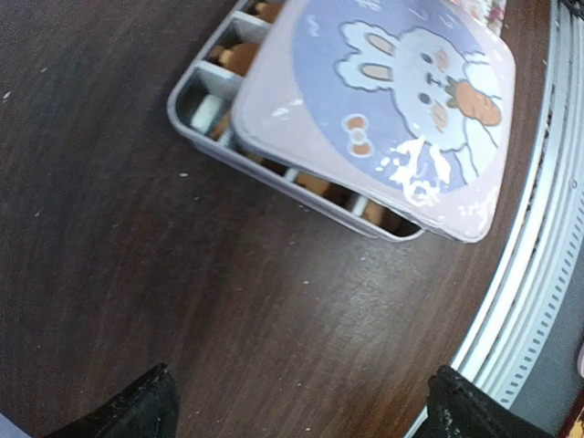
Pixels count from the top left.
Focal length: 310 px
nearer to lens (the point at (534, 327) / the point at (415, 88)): point at (415, 88)
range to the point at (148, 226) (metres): 0.222
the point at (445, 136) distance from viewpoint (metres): 0.171
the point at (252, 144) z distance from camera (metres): 0.153
